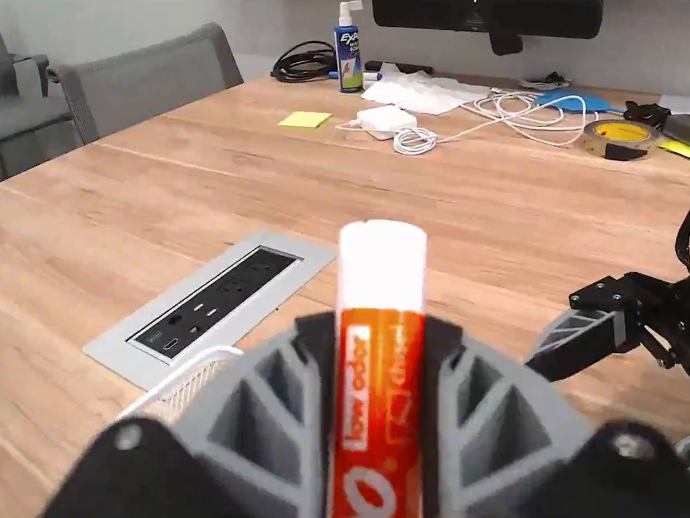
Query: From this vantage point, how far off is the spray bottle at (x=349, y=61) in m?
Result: 1.171
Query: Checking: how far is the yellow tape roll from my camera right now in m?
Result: 0.818
